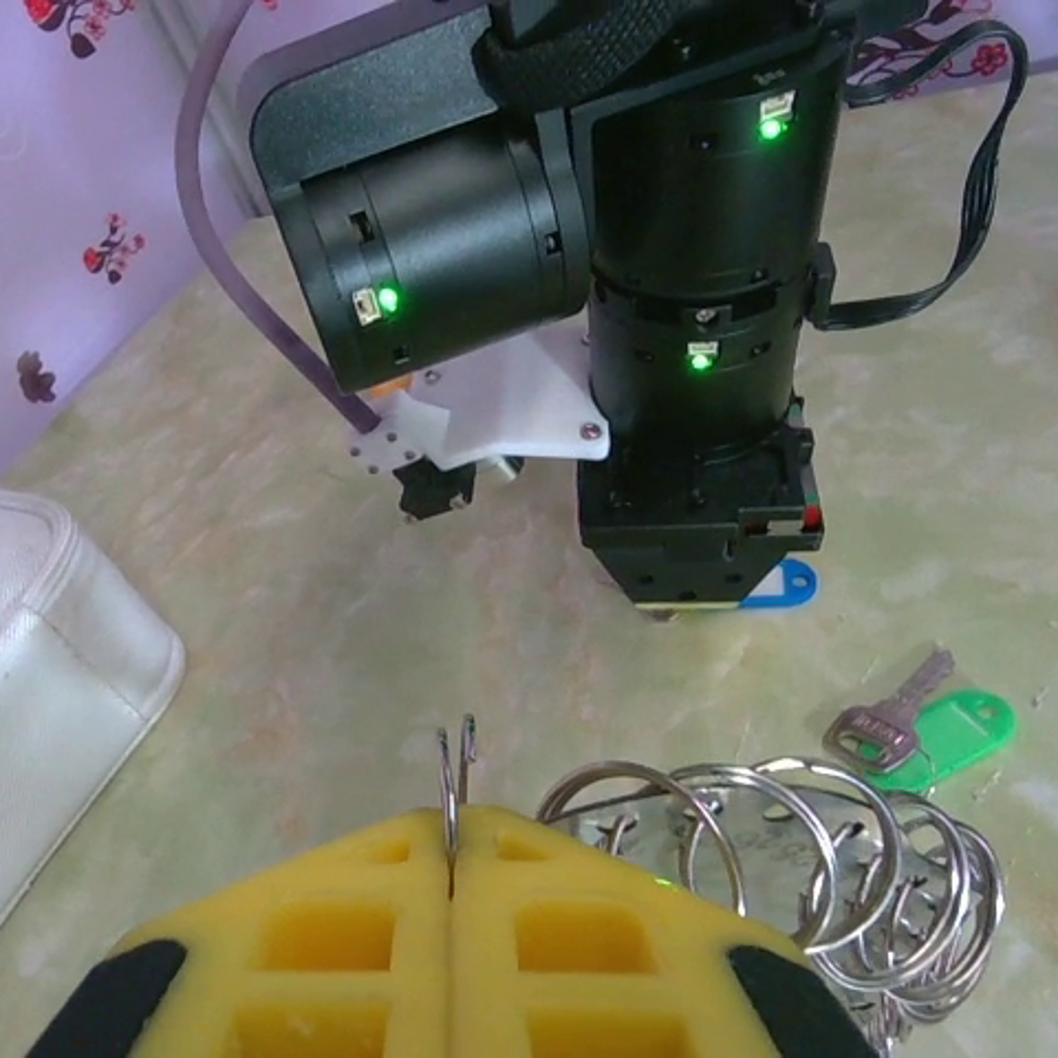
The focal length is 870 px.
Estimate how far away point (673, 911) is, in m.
0.069
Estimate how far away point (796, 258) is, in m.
0.198
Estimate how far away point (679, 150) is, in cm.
17.4
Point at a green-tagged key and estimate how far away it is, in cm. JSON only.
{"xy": [973, 721], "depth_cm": 26.2}
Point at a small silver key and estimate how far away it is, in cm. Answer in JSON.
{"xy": [873, 737], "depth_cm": 27.0}
